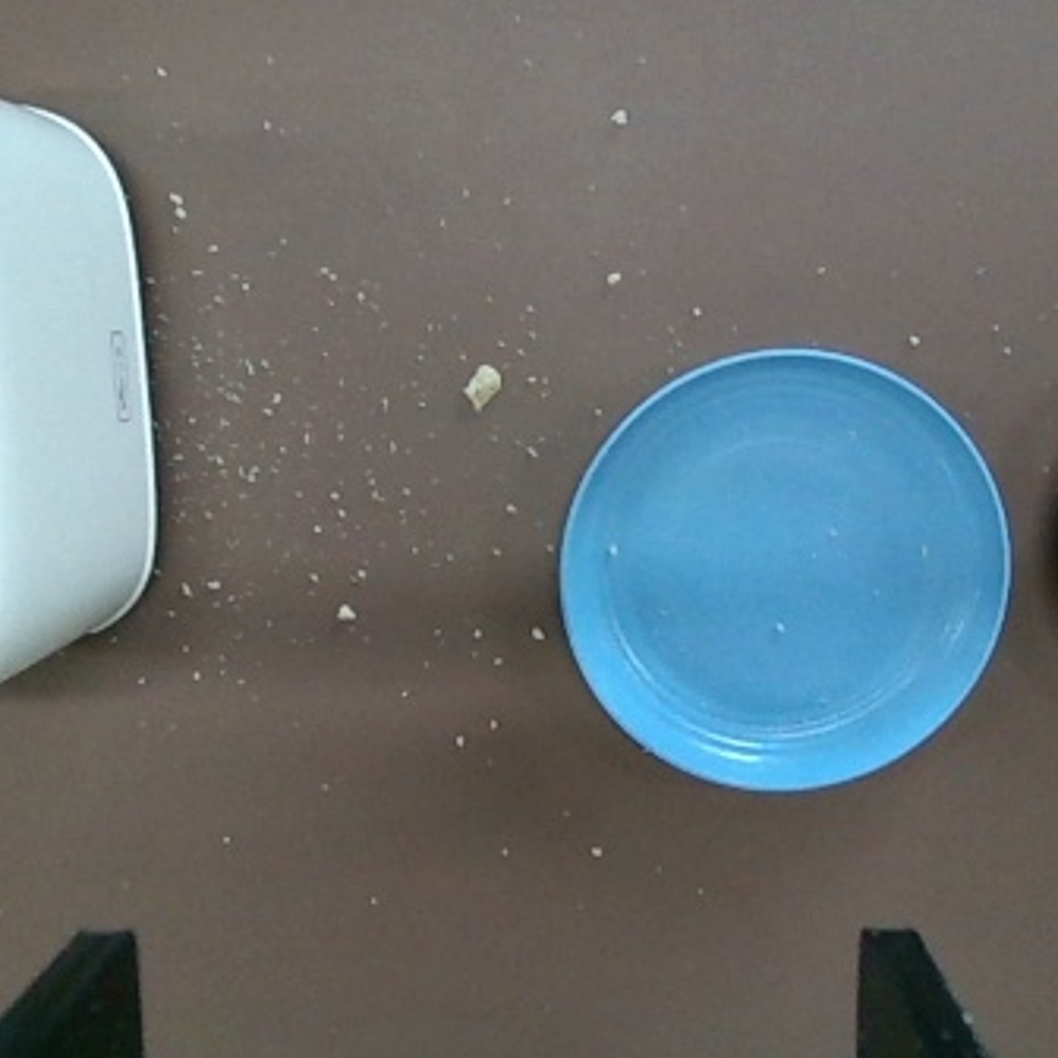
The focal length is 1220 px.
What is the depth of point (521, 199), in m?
0.54
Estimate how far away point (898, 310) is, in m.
0.55
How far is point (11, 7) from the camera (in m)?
0.53
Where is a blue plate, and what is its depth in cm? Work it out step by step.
Position in the image: (782, 536)
Edge pixels: (562, 569), (1009, 569)
Size in pixels = 1009 - 562 = 447 px
Actual size: about 19.8 cm
Depth = focal length * actual size / size in pixels = 1220 * 19.8 / 447 = 54.0 cm
